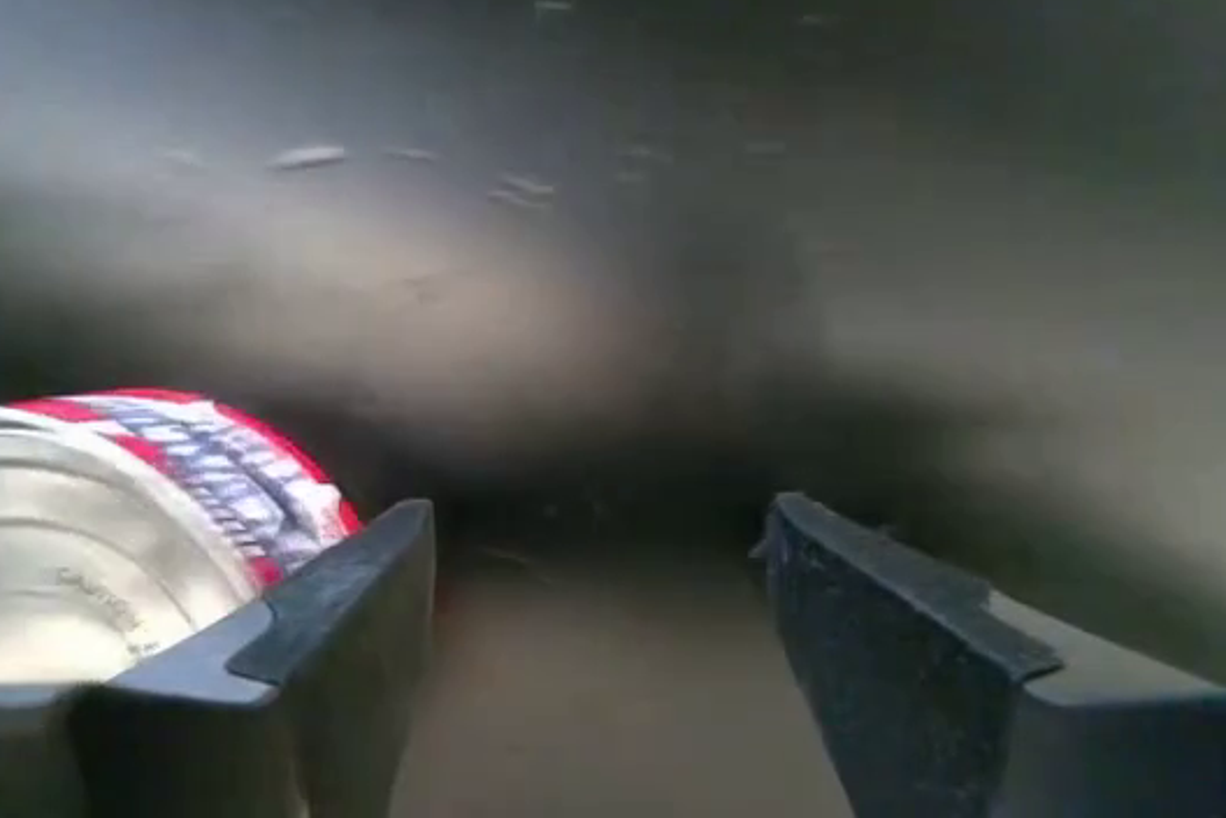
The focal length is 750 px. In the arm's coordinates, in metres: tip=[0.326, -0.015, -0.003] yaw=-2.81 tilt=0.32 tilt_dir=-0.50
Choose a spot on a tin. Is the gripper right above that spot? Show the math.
Tin: pixel (38, 540)
Where the gripper would land: (617, 509)
Gap right in the picture: about -0.071 m
Gap up in the picture: about 0.001 m
Picture right, in the arm's axes = (cos(yaw), sin(yaw)) = (cos(-2.81), sin(-2.81)) = (-0.946, -0.326)
Picture up, in the arm's axes = (-sin(yaw), cos(yaw)) = (0.326, -0.946)
Move = gap right * picture right + gap up * picture up = -0.071 * (-0.946, -0.326) + 0.001 * (0.326, -0.946) = (0.067, 0.022) m
Goal = tip + move = (0.326, -0.015) + (0.067, 0.022) = (0.393, 0.007) m
Length of the move = sqrt(0.067^2 + 0.022^2) = 0.071 m
Lined up (within 0.02 m)? 0.071 >= 0.02, so no
